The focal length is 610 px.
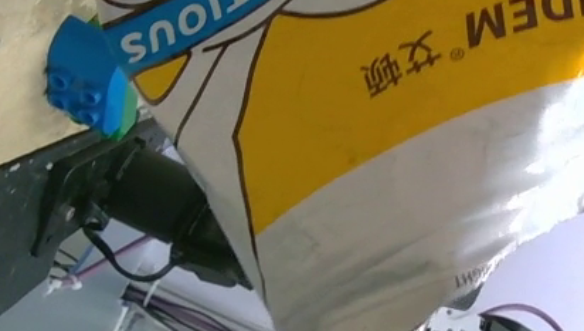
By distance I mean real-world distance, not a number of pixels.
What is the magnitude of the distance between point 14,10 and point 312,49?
0.218 metres

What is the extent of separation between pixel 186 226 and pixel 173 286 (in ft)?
1.264

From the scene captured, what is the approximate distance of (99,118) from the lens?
36.1 cm

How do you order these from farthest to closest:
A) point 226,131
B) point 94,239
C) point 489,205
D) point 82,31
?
1. point 94,239
2. point 82,31
3. point 226,131
4. point 489,205

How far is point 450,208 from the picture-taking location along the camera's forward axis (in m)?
0.105

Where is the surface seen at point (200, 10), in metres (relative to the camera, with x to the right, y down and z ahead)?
(-0.016, -0.029, 0.127)

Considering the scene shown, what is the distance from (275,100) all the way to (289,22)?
1.5cm

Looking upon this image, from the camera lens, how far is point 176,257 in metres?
0.497

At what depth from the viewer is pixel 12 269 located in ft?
1.369

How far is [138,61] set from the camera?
13.4cm

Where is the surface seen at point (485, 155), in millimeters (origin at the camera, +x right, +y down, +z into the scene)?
(34, -2, 104)

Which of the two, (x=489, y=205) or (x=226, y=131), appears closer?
(x=489, y=205)

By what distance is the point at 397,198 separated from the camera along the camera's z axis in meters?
0.108

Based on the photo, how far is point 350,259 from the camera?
110mm

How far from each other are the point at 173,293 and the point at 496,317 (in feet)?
1.540

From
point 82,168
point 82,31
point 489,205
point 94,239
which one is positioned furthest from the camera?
point 94,239

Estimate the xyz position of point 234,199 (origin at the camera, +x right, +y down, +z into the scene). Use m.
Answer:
(-0.011, 0.007, 0.125)

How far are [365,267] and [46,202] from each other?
0.347 metres

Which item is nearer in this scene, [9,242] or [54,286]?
[9,242]

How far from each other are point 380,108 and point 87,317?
0.658m

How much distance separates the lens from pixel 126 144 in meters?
0.496

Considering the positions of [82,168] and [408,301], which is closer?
[408,301]

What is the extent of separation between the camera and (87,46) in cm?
34.2
